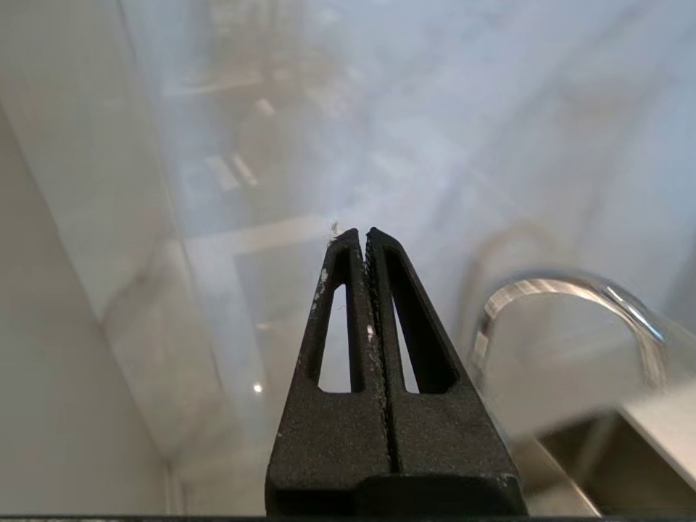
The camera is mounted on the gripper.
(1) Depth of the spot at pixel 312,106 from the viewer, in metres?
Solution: Around 0.466 m.
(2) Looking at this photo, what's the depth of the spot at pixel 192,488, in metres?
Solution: 0.644 m from the camera.
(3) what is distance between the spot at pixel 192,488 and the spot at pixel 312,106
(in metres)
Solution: Close to 0.532 m.
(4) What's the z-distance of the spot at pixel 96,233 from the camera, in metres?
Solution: 0.454 m.
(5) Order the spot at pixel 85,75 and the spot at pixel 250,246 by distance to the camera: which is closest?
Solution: Looks like the spot at pixel 85,75.
